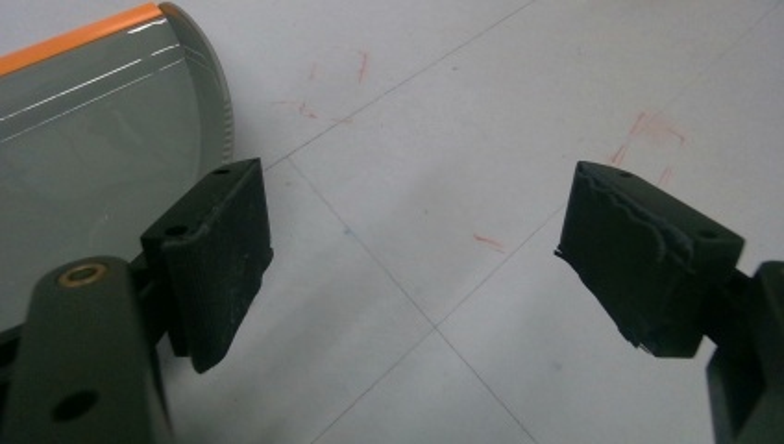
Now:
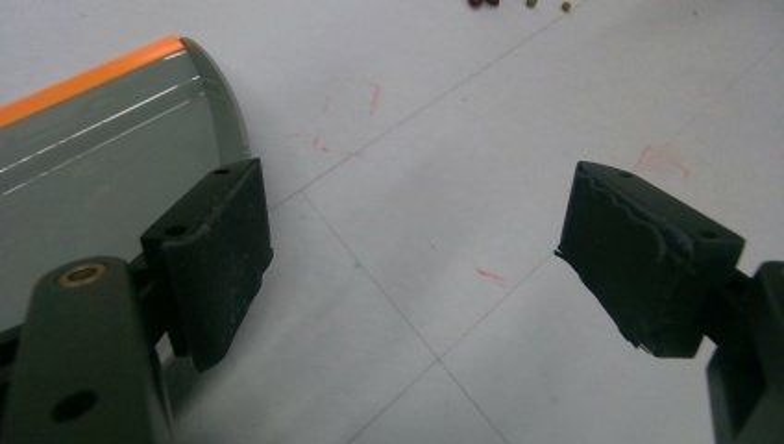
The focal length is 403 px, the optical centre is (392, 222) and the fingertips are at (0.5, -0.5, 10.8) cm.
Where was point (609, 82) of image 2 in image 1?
[600, 51]
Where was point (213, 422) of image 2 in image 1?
[193, 396]
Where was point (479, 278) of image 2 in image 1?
[475, 243]
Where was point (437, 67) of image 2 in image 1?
[426, 37]
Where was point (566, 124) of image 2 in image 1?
[559, 92]
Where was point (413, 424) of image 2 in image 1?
[410, 394]
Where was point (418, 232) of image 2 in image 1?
[411, 198]
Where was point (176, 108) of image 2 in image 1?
[156, 73]
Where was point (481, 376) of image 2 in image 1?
[480, 343]
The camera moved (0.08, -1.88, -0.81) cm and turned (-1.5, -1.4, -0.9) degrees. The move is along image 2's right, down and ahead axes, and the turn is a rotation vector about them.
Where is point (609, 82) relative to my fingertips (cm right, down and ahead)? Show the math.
In image 1: (600, 51)
Lens distortion: small
Without the rotation = (600, 51) rotated by (1.5, 1.4, 0.9) degrees = (618, 40)
Parallax in y = 40 - 82 = -42 px
Pixels from centre = 40 - 222 = -182 px
Depth = (focal length * move down - pixels from centre * move ahead) / parallax = (403 * (-1.88) - (-182) * (-0.81)) / (-42) = (-757.64 - 147.42) / (-42) = -905.06 / (-42) = 21.5 cm
Right of the camera ~ 11.7 cm
Down from the camera ~ -7.6 cm
Offset = (right, down, depth) - fingertips = (11.7, -7.6, 21.5) - (0.5, -0.5, 10.8) = (11.2, -7.1, 10.7) cm
Is that point where the fingertips would close? no
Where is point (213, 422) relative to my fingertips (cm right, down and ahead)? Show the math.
In image 1: (193, 396)
Lens distortion: small
Without the rotation = (193, 396) rotated by (1.5, 1.4, 0.9) degrees = (205, 379)
Parallax in y = 379 - 422 = -43 px
Pixels from centre = 379 - 222 = 157 px
Depth = (focal length * move down - pixels from centre * move ahead) / parallax = (403 * (-1.88) - 157 * (-0.81)) / (-43) = (-757.64 - (-127.17)) / (-43) = -630.47 / (-43) = 14.7 cm
Right of the camera = (x - centre x) * depth / focal length = (213 - 392) * 14.7 / 403 = -6.5 cm
Down from the camera = (y - centre y) * depth / focal length = (422 - 222) * 14.7 / 403 = 7.3 cm
Offset = (right, down, depth) - fingertips = (-6.5, 7.3, 14.7) - (0.5, -0.5, 10.8) = (-7.0, 7.8, 3.9) cm
Is that point where the fingertips would close? no
